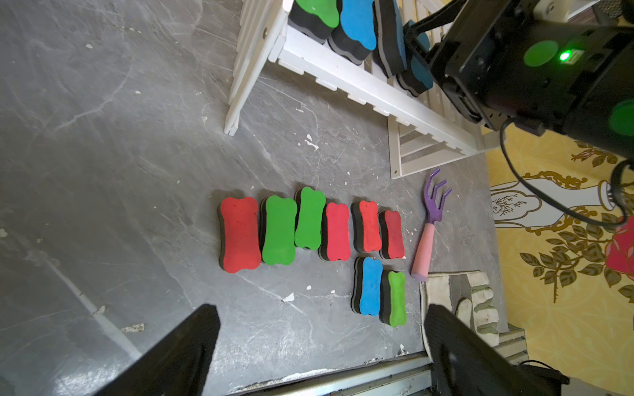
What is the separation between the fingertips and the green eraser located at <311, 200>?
Roughly 0.194 meters

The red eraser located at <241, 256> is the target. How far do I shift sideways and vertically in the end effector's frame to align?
0.078 meters left, then 0.067 meters down

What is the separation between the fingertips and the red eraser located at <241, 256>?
Roughly 0.151 meters

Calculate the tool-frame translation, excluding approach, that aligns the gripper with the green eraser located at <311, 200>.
0.008 meters left, then 0.049 meters down

